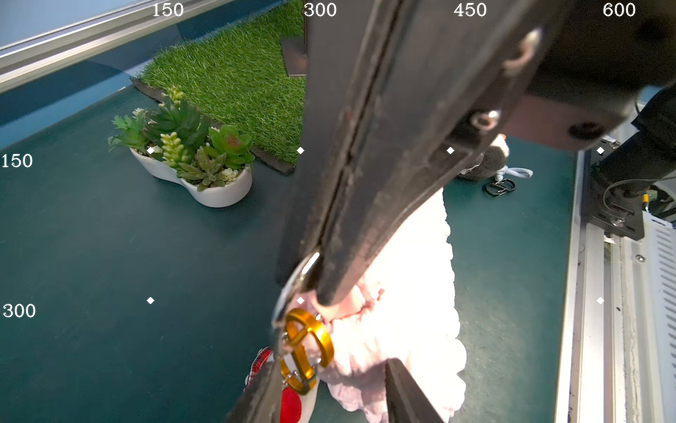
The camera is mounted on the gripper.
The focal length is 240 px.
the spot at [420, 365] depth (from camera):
12cm.
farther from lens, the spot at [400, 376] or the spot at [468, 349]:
The spot at [468, 349].
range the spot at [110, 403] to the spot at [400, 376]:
25cm.
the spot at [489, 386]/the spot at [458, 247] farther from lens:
The spot at [458, 247].
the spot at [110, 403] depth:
19cm.
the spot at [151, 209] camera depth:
28cm.
